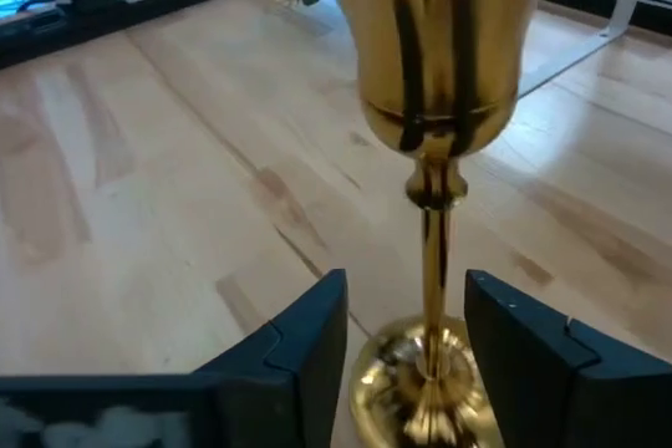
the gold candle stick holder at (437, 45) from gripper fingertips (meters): 0.07
